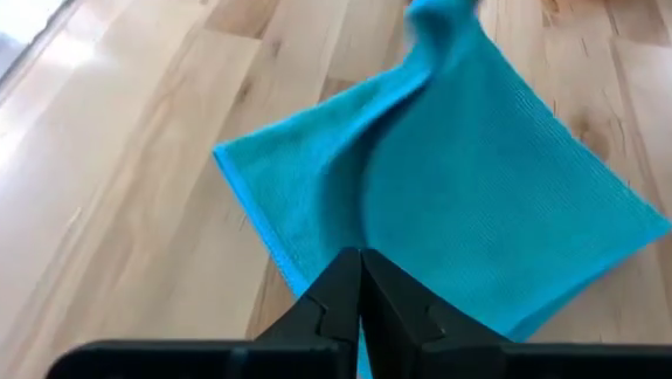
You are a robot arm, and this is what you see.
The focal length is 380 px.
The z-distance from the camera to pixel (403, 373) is 6 centimeters.
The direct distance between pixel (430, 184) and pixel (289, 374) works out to 16 centimeters.
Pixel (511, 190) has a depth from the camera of 18 centimeters.
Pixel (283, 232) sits 16 centimeters from the camera.
